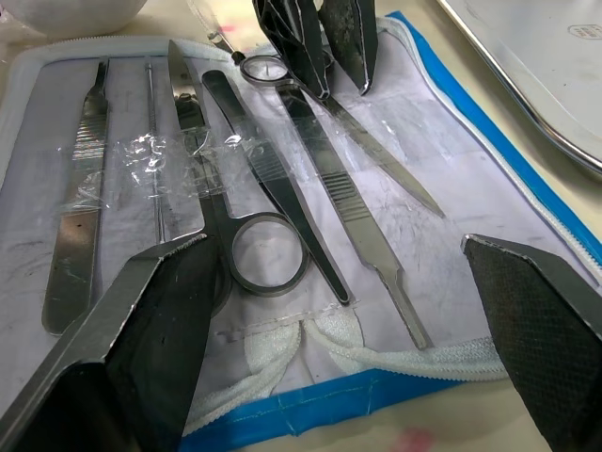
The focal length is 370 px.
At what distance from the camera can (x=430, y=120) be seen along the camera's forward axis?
14.9 cm

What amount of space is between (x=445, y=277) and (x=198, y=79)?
0.424 feet

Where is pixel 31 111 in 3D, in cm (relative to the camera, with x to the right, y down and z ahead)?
(-10.6, -4.4, 14.4)

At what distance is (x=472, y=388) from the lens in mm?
87

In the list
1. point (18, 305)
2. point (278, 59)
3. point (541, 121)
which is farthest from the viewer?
point (278, 59)

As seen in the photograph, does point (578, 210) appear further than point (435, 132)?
No

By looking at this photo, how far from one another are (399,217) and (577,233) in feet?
0.177

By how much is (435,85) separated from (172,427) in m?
0.162

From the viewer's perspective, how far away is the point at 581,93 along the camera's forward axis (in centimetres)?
16.4

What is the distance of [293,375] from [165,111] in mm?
112

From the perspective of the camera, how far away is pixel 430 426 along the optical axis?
0.084m

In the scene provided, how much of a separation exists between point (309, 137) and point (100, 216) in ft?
0.253

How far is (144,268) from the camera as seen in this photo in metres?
0.067

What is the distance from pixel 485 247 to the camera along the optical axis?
9.3cm

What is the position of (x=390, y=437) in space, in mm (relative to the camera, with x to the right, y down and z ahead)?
(21, 50, 83)

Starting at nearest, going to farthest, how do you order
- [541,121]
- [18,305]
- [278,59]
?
[18,305], [541,121], [278,59]

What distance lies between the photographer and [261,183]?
12.4cm

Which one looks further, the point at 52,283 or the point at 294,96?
the point at 294,96

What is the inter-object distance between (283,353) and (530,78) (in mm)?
168

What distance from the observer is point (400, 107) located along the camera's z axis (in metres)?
0.154

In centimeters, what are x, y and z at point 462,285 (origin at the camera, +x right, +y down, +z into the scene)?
(4.6, 1.8, 10.3)

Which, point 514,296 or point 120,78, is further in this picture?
point 120,78

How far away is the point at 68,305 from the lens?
9.4cm
